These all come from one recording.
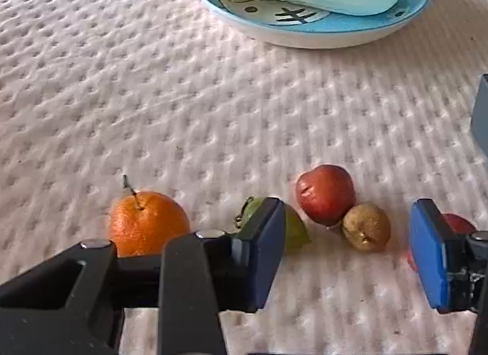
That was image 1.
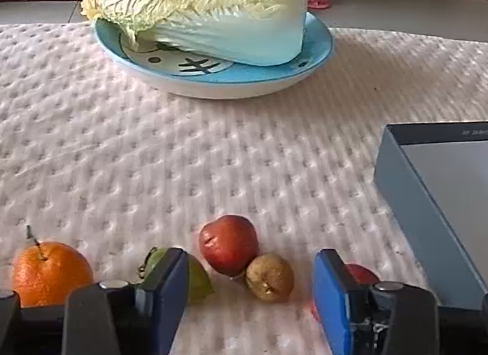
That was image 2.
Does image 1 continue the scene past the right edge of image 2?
No.
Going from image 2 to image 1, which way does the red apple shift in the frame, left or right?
Right.
